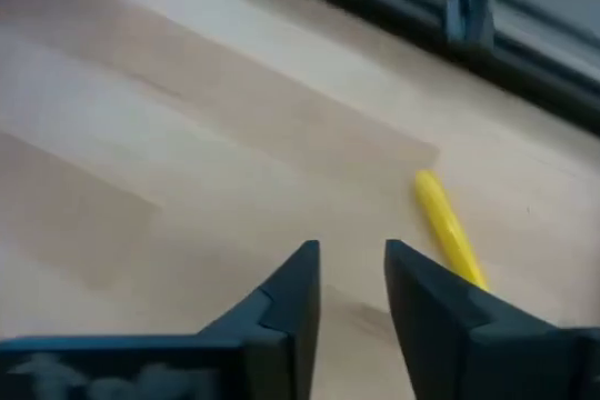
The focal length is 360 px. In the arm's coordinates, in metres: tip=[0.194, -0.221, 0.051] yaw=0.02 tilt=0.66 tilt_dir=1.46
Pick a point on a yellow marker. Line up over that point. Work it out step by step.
Yellow marker: pixel (453, 242)
Going straight down, the gripper lands at: (329, 277)
Error right in the picture ≈ 0.063 m
Error up in the picture ≈ 0.017 m
Picture right, in the arm's axes = (cos(yaw), sin(yaw)) = (cos(0.02), sin(0.02)) = (1.000, 0.020)
Picture up, in the arm's axes = (-sin(yaw), cos(yaw)) = (-0.020, 1.000)
Move = error right * picture right + error up * picture up = 0.063 * (1.000, 0.020) + 0.017 * (-0.020, 1.000) = (0.063, 0.018) m
Goal = tip + move = (0.194, -0.221) + (0.063, 0.018) = (0.257, -0.203) m
Length of the move = sqrt(0.063^2 + 0.018^2) = 0.066 m
Lined up before moving (within 0.02 m)? 0.066 >= 0.02, so no
